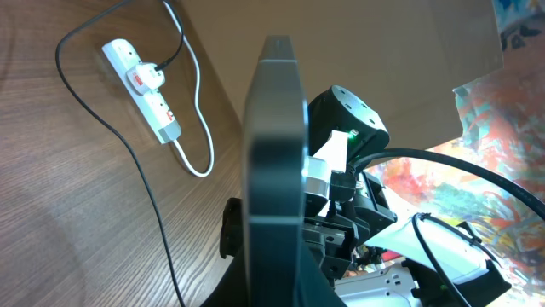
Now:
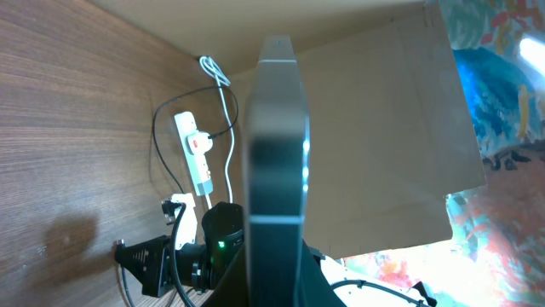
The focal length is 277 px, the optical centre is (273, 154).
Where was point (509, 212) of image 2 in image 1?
[513, 95]
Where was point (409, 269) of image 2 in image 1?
[412, 169]
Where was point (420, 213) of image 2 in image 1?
[426, 114]
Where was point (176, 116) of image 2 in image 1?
[105, 47]
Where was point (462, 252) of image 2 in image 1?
[464, 144]
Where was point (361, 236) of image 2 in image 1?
hidden
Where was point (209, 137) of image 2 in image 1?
[156, 69]
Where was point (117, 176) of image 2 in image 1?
[21, 145]
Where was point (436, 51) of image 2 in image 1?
out of view
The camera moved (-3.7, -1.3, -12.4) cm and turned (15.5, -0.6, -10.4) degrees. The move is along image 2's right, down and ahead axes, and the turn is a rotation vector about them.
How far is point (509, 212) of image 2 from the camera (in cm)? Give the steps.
In image 1: (513, 95)
Lens distortion: small
Without the rotation = (513, 95) rotated by (-15.5, 0.6, 10.4) degrees = (518, 215)
Parallax in x = 518 − 509 = 9 px, too small to triangulate
Depth ≈ 215.3 cm
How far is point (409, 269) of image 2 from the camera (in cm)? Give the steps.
In image 1: (412, 169)
Lens distortion: small
Without the rotation = (412, 169) rotated by (-15.5, 0.6, 10.4) degrees = (413, 275)
Parallax in y = 275 − 269 = 6 px, too small to triangulate
Depth ≈ 236.2 cm
